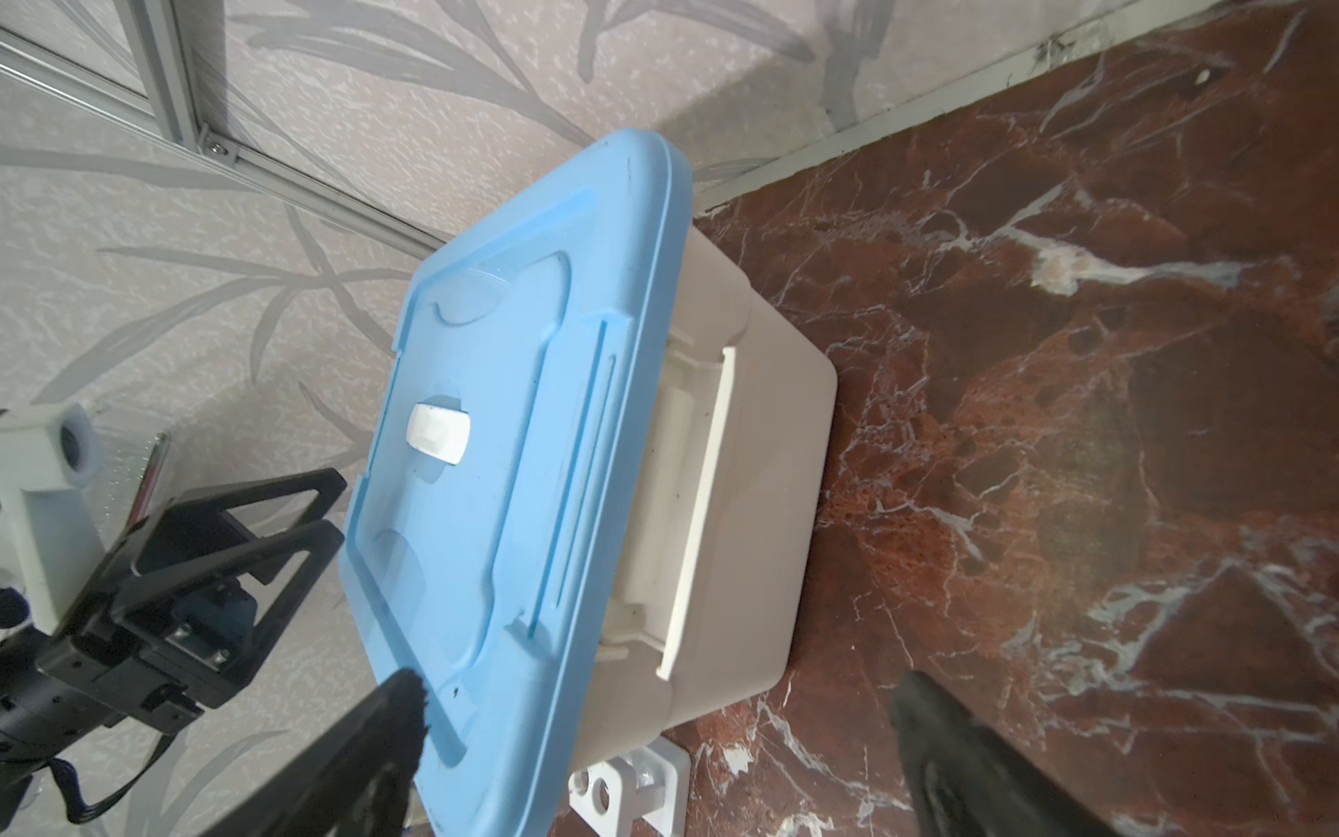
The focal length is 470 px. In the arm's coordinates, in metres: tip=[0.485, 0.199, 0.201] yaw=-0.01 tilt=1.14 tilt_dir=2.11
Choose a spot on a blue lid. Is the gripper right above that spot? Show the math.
Blue lid: at (485, 545)
Where the gripper would land: (962, 663)
Error right in the picture ~ -0.100 m
Error up in the picture ~ 0.041 m
Picture right, in the arm's axes = (cos(yaw), sin(yaw)) = (cos(-0.01), sin(-0.01)) = (1.000, -0.010)
Picture up, in the arm's axes = (-sin(yaw), cos(yaw)) = (0.010, 1.000)
Move = error right * picture right + error up * picture up = -0.100 * (1.000, -0.010) + 0.041 * (0.010, 1.000) = (-0.100, 0.042) m
Goal = tip + move = (0.485, 0.199) + (-0.100, 0.042) = (0.385, 0.241) m
Length of the move = sqrt((-0.100)**2 + 0.042**2) = 0.108 m
Lined up (within 0.02 m)? 0.108 >= 0.02, so no
